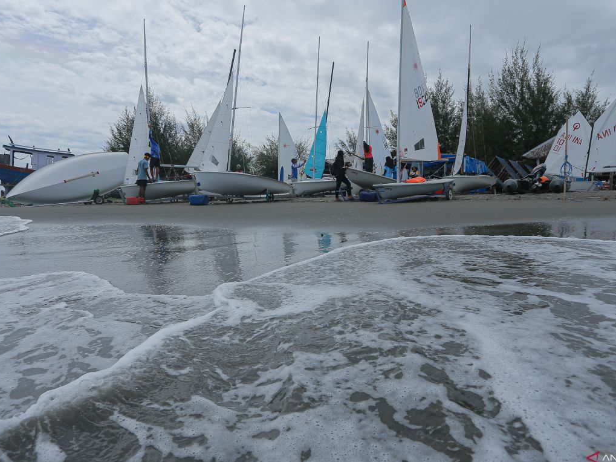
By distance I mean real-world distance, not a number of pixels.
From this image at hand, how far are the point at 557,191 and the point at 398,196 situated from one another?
7.48m

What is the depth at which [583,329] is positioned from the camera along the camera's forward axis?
1.61 meters

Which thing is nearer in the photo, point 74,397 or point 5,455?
point 5,455

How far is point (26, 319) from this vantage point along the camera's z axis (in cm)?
196

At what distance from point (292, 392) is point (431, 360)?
540 millimetres

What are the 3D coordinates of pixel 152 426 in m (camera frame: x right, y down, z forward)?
(-0.45, 0.56, 1.06)

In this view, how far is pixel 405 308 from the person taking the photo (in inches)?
76.9

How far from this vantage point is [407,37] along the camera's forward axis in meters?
11.3

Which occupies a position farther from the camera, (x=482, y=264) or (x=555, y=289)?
(x=482, y=264)

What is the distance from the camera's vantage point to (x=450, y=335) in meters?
1.60

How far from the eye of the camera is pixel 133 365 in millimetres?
1380

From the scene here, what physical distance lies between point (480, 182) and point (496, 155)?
10368 millimetres

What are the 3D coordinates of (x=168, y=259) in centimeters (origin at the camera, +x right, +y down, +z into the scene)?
(-132, 27, 345)

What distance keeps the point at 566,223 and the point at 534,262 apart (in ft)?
11.1

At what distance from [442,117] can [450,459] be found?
28.8 meters

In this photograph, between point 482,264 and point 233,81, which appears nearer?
point 482,264

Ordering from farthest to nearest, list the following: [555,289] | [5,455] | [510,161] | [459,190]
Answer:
[510,161] > [459,190] > [555,289] > [5,455]

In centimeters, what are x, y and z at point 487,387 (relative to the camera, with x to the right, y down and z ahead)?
(58, 51, 120)

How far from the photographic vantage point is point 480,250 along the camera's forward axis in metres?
3.56

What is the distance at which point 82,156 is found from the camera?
18.7 metres

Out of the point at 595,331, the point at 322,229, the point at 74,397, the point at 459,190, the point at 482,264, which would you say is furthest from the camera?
the point at 459,190

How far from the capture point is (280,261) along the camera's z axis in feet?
10.7

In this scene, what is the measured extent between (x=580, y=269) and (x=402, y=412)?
2366mm
